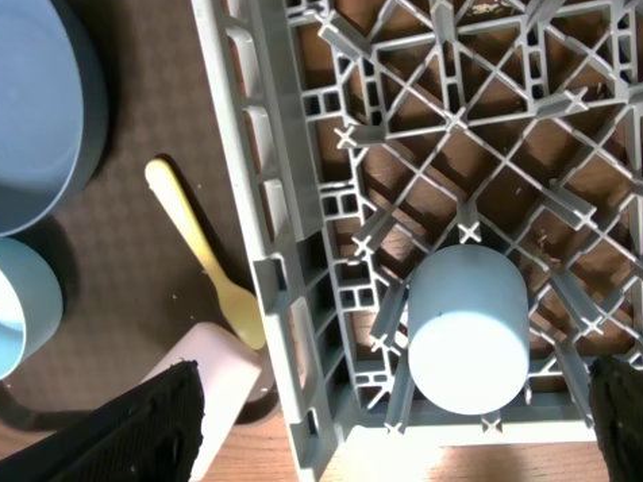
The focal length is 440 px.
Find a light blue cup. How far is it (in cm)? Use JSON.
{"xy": [11, 328], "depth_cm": 38.5}
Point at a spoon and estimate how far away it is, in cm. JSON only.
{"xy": [239, 308], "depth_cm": 33.4}
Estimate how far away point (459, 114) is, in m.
0.27
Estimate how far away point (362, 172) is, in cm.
30.2
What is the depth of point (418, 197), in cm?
30.0
